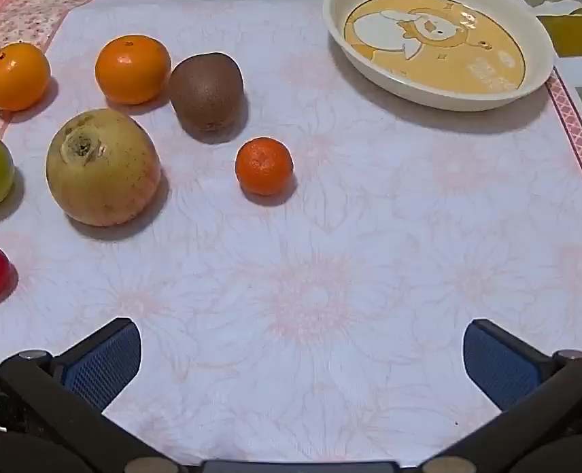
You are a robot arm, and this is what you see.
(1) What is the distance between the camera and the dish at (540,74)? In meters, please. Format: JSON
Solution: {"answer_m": 0.359}
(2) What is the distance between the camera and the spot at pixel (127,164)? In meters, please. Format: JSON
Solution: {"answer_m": 0.277}
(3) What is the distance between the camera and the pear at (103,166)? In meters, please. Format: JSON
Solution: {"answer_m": 0.269}
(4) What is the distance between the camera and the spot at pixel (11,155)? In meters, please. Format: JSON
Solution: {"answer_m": 0.309}
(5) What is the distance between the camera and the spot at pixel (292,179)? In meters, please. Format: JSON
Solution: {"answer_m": 0.332}
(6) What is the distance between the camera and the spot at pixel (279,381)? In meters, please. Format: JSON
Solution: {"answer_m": 0.260}
